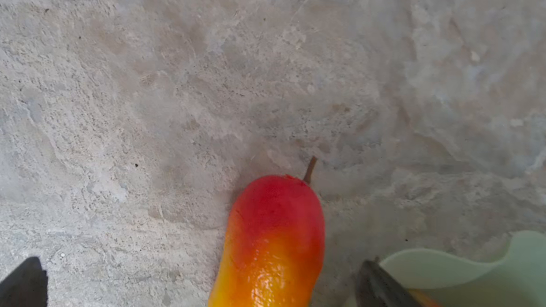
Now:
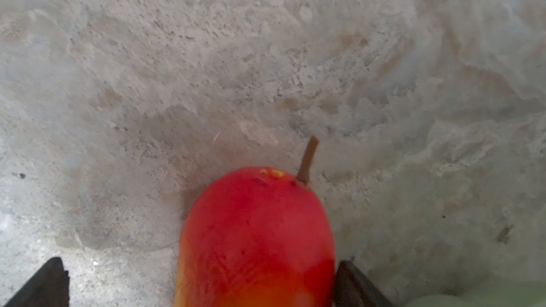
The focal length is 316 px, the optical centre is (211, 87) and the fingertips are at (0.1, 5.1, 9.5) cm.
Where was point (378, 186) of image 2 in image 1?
[357, 209]
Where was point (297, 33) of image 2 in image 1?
[305, 100]
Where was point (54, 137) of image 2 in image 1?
[158, 144]
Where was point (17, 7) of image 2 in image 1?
[152, 68]
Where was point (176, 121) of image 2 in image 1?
[229, 144]
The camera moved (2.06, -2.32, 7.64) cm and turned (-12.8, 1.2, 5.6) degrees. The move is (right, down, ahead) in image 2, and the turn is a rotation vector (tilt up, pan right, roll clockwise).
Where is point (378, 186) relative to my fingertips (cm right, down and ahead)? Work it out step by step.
Match in image 1: (357, 209)
Lens distortion: small
Corrected for the turn = (357, 209) rotated by (12.8, -1.2, -5.6) degrees = (349, 119)
Parallax in y = 119 - 186 = -67 px
Pixels from centre = 119 - 87 = 32 px
Depth = (focal length × move down - pixels from centre × move ahead) / parallax = (316 × (-2.32) - 32 × 7.64) / (-67) = (-733.12 - 244.48) / (-67) = -977.6 / (-67) = 14.6 cm
Right of the camera ≈ 7.7 cm
Down from the camera ≈ 4.3 cm
Offset = (right, down, depth) - fingertips = (7.7, 4.3, 14.6) - (0.1, 5.1, 9.5) = (7.6, -0.8, 5.1) cm
Would closing now pinch that exact spot? no
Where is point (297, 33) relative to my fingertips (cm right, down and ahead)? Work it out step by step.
Match in image 1: (305, 100)
Lens distortion: small, but non-square pixels can throw off triangulation
Estimated depth ≈ 12.1 cm
Right of the camera ≈ 3.3 cm
Down from the camera ≈ -1.9 cm
Offset = (right, down, depth) - fingertips = (3.3, -1.9, 12.1) - (0.1, 5.1, 9.5) = (3.2, -7.0, 2.6) cm
Would closing now pinch that exact spot? no
